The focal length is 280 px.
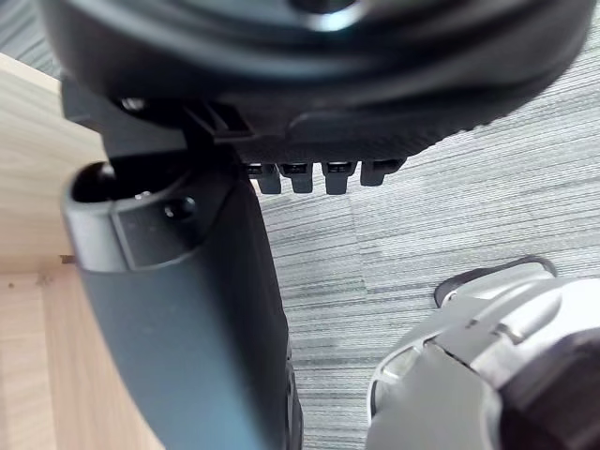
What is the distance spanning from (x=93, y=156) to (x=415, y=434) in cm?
41.5

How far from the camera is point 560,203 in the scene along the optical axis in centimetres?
48.7

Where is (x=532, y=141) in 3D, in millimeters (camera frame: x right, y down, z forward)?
(404, -157, 505)

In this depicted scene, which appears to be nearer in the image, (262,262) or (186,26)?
(186,26)

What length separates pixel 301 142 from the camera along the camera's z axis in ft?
0.215

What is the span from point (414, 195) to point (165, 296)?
57.7cm

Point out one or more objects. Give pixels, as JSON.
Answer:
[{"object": "pale wooden panel", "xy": [37, 205]}]

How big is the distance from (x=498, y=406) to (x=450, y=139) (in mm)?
546

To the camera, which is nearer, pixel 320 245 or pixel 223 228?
pixel 223 228

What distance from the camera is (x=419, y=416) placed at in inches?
4.75

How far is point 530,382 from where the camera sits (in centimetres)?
11.1

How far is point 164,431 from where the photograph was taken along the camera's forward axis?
0.210 ft

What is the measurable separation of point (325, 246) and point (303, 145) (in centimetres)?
56.2

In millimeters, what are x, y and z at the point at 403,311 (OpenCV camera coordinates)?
(193, 164, 564)

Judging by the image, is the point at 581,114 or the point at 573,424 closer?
the point at 573,424

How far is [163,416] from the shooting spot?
6.3 cm

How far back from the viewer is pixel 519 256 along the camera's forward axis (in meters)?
0.503

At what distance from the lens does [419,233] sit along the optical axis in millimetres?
561
